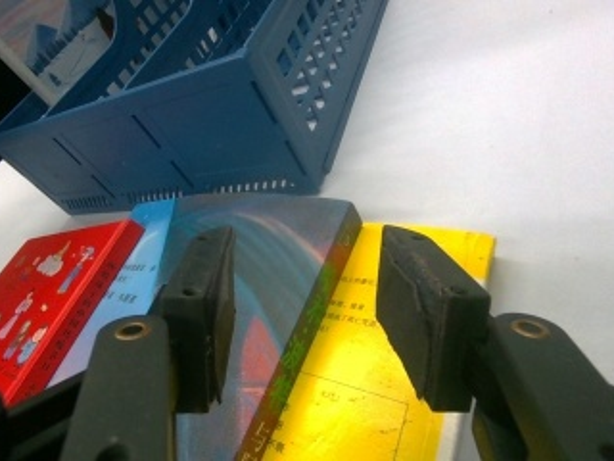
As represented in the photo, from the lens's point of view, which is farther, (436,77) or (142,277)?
(436,77)

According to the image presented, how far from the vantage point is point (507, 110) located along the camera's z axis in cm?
22.5

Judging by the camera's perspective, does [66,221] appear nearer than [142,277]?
No

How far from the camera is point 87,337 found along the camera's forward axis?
0.201m

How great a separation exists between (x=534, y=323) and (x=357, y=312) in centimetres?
9.4

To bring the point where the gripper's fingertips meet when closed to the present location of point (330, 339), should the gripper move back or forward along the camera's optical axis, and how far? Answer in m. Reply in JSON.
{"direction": "forward", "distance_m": 0.045}

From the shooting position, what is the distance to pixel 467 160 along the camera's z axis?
21.3 centimetres

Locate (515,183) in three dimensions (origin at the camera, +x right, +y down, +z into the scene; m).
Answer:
(0.092, -0.021, 0.194)

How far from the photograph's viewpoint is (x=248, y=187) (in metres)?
0.251

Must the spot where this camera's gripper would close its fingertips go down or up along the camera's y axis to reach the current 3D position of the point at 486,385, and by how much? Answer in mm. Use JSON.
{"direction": "down", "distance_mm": 18}

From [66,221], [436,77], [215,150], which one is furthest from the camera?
[66,221]

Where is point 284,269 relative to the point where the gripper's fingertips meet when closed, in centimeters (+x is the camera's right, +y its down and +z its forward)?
(-0.8, 0.9, 5.3)

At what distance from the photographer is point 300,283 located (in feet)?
0.522

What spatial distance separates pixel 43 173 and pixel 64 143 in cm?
6.4

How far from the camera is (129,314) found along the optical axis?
18.7 centimetres

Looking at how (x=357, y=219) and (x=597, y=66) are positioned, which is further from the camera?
(x=597, y=66)

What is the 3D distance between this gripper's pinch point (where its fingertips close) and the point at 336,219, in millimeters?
62

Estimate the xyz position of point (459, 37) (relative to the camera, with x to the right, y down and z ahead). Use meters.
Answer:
(0.100, -0.127, 0.284)

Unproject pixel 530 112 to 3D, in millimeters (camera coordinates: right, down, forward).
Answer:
(111, -59, 218)

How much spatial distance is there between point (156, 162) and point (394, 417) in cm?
20.0

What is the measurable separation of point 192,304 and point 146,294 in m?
0.133

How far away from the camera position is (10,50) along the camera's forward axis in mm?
302

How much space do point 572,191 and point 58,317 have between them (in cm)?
24.7

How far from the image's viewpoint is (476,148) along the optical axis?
0.216 m

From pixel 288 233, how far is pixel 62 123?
0.176 m

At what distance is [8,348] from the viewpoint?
21.7cm

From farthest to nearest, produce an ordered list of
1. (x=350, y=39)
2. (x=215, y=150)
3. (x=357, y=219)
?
1. (x=350, y=39)
2. (x=215, y=150)
3. (x=357, y=219)
